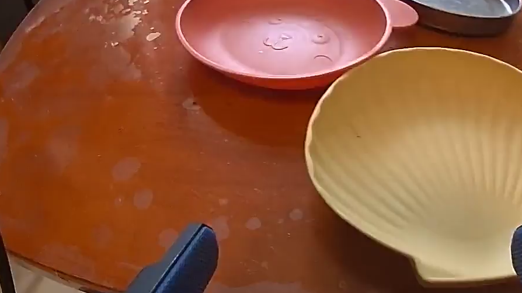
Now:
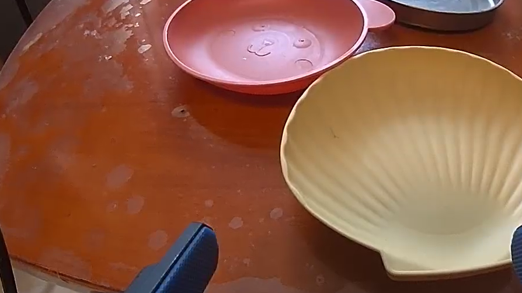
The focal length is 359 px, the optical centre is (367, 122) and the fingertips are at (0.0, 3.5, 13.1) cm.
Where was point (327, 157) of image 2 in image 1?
[351, 157]
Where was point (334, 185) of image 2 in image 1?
[359, 187]
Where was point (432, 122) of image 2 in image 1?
[457, 126]
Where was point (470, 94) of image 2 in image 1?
[495, 99]
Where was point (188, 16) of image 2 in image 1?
[202, 5]
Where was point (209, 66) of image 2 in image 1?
[224, 57]
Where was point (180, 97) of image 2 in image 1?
[191, 89]
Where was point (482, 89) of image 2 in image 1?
[505, 94]
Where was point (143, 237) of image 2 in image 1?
[153, 235]
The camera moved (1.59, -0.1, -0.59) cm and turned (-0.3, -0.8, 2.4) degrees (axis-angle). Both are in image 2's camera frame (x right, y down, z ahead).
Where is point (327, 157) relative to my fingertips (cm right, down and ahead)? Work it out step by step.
Match in image 1: (351, 157)
Lens distortion: small
Corrected for the turn = (351, 157) rotated by (0.3, 0.8, -2.4) degrees = (357, 156)
Parallax in x = 357 - 327 = 30 px
Pixels from centre = 357 - 367 = -10 px
Depth = (focal length · move right - pixels from centre · move ahead) / parallax = (359 · 1.59 - (-10) · (-0.59)) / 30 = (570.81 - 5.9) / 30 = 564.91 / 30 = 18.8 cm
Right of the camera = (x - centre x) · depth / focal length = (327 - 367) · 18.8 / 359 = -2.1 cm
Down from the camera = (y - centre y) · depth / focal length = (157 - 122) · 18.8 / 359 = 1.8 cm
From the fingertips = (right, down, depth) - fingertips = (-2.1, 1.8, 18.8) - (0.0, 3.5, 13.1) = (-2.1, -1.7, 5.7) cm
Between the fingers? no
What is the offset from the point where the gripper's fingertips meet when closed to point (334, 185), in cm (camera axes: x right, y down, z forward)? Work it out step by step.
Match in image 1: (359, 187)
Lens distortion: small
Corrected for the turn = (359, 187) rotated by (0.3, 0.8, -2.4) degrees = (367, 185)
Parallax in x = 367 - 334 = 33 px
Pixels from centre = 367 - 367 = 0 px
Depth = (focal length · move right - pixels from centre · move ahead) / parallax = (359 · 1.59 - 0 · (-0.59)) / 33 = (570.81 - 0) / 33 = 570.81 / 33 = 17.3 cm
Right of the camera = (x - centre x) · depth / focal length = (334 - 367) · 17.3 / 359 = -1.6 cm
Down from the camera = (y - centre y) · depth / focal length = (185 - 122) · 17.3 / 359 = 3.0 cm
From the fingertips = (right, down, depth) - fingertips = (-1.6, 3.0, 17.3) - (0.0, 3.5, 13.1) = (-1.6, -0.5, 4.2) cm
Between the fingers? no
